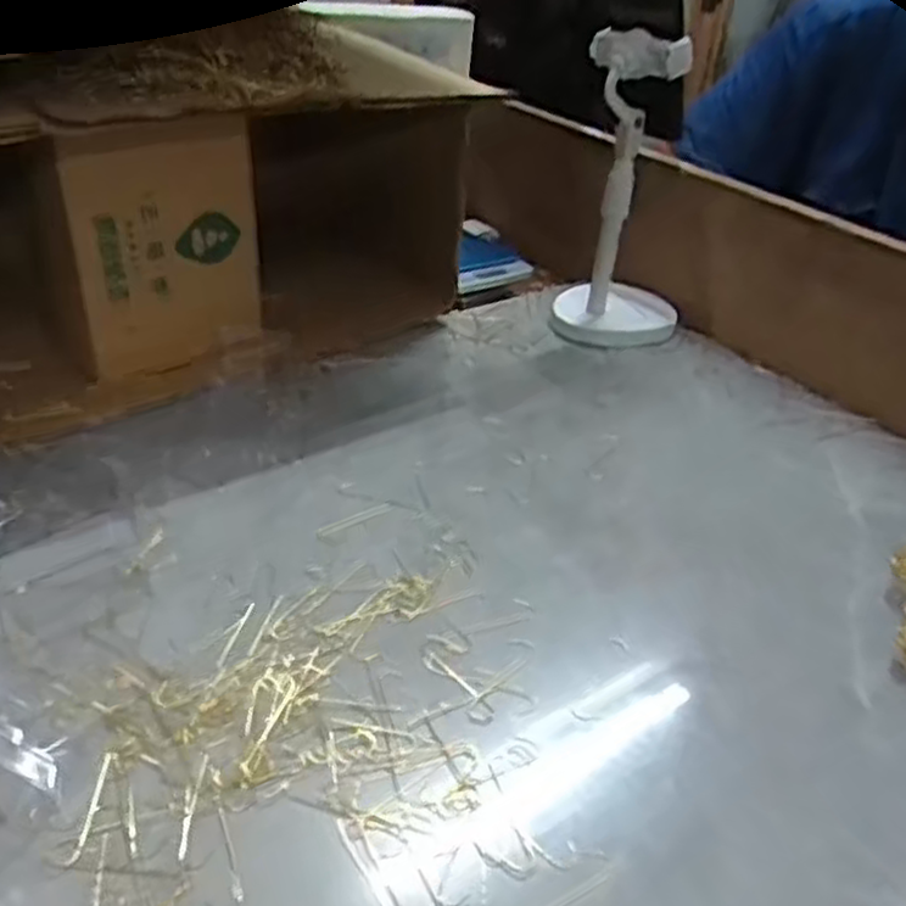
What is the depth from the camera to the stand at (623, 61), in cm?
80.9
